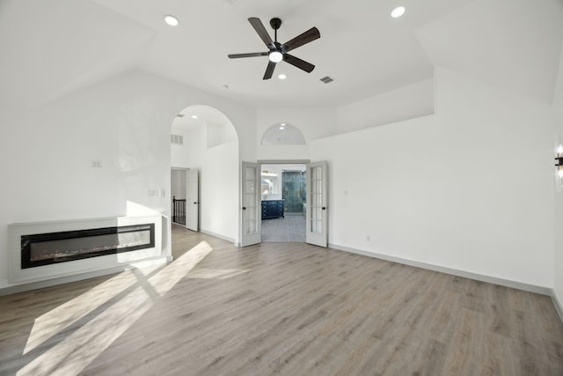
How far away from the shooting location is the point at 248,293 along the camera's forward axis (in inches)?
119

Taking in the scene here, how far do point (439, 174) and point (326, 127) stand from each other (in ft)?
9.53

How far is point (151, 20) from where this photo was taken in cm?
287

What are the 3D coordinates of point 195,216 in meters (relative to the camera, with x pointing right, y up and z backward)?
(-2.86, -0.94, -7.46)

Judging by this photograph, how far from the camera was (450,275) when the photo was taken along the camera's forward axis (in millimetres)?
3695

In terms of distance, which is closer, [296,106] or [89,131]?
[89,131]

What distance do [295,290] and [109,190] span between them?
133 inches

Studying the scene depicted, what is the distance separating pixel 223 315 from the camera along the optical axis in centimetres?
250

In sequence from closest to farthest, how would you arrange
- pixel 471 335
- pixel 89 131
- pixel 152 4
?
1. pixel 471 335
2. pixel 152 4
3. pixel 89 131

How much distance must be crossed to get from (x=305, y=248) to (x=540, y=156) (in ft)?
13.7

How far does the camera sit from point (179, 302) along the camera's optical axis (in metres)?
2.79

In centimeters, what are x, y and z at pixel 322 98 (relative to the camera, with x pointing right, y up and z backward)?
(97, 212, -530)

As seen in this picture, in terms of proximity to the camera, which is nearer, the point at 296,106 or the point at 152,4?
the point at 152,4

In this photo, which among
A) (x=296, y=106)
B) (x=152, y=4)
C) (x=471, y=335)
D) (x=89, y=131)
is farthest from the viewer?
(x=296, y=106)

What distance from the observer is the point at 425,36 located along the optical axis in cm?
310

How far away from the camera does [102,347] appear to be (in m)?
1.98

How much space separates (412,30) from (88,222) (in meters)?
5.44

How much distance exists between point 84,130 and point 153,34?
184cm

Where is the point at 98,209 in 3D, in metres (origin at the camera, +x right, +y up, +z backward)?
(-2.96, -0.34, -3.62)

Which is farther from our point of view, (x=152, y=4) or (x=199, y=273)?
(x=199, y=273)

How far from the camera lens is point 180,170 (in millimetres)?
9508

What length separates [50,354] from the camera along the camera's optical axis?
1895 mm

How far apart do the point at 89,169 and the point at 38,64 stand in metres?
1.47
